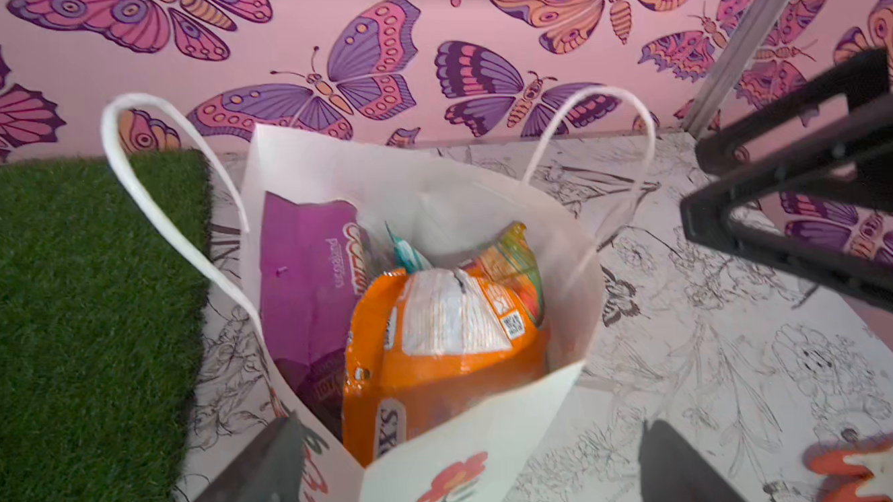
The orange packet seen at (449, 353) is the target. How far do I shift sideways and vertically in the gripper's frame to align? It's 0.4 inches left and 3.3 inches down in the gripper's frame.
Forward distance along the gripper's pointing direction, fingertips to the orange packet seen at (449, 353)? I'd say 4.1 inches.
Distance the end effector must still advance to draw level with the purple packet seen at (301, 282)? 6.3 inches forward.
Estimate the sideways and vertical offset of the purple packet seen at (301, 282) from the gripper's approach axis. You'd move 4.1 inches left and 3.3 inches down.
